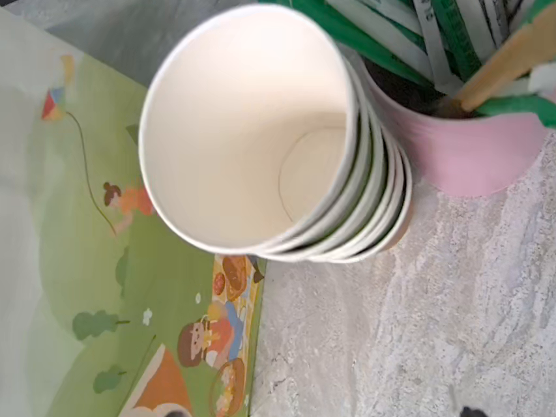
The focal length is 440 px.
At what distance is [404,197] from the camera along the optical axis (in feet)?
0.82

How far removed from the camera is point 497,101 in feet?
0.55

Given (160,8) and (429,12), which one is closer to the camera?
(429,12)

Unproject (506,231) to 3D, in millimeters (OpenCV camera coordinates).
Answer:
(170, 15, 310)

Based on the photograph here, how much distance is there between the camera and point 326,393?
35.1 cm

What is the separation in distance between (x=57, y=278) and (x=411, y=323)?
0.785 feet

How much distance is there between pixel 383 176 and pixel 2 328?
0.566ft

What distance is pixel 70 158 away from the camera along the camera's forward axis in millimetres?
215

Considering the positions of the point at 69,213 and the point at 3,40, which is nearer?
the point at 3,40

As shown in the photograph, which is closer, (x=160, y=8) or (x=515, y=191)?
(x=515, y=191)

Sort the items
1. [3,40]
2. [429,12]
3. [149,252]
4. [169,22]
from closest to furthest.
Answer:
[3,40] < [429,12] < [149,252] < [169,22]

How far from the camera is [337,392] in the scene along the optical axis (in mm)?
348

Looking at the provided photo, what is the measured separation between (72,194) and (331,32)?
0.14 metres

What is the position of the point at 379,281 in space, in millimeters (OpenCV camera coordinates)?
(83, 53, 345)

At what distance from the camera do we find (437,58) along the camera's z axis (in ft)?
0.76

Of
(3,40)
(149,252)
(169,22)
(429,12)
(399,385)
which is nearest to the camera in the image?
(3,40)

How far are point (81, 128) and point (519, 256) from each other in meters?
0.29

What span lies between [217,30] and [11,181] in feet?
0.34

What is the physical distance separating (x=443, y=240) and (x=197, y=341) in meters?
0.19

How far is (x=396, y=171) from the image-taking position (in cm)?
22.6

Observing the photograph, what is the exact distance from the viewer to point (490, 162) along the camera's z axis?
0.24 meters

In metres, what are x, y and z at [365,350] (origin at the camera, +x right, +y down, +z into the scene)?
(0.071, 0.103, 0.343)

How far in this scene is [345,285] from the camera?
0.36m
